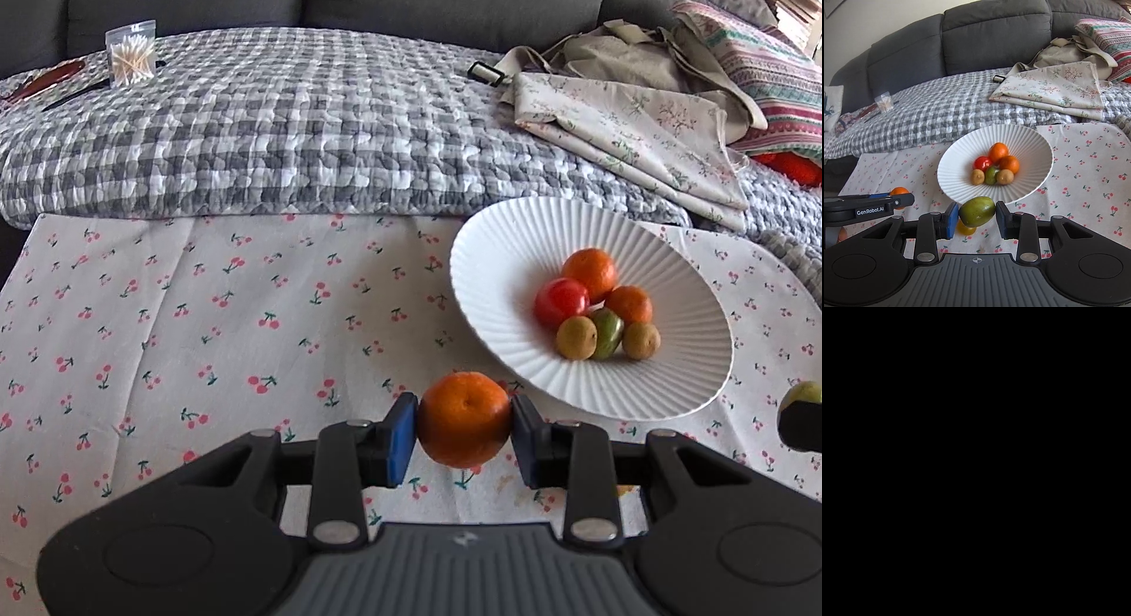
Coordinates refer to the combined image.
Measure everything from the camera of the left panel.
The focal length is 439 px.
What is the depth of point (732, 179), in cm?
46.2
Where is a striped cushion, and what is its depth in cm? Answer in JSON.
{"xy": [788, 82], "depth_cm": 50.7}
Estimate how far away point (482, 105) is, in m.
0.452
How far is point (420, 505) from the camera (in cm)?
20.5
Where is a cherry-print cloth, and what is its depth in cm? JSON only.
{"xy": [206, 317], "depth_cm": 25.8}
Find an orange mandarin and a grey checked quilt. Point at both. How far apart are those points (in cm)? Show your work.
Orange mandarin: pixel (465, 419), depth ≈ 13.4 cm
Grey checked quilt: pixel (294, 129), depth ≈ 34.3 cm
Offset in the image plane ≈ 23.9 cm
Depth offset = 34.3 - 13.4 = 20.9 cm
Distance = √(offset in the image plane² + depth offset²) = √(23.9² + 20.9²) = 31.7 cm
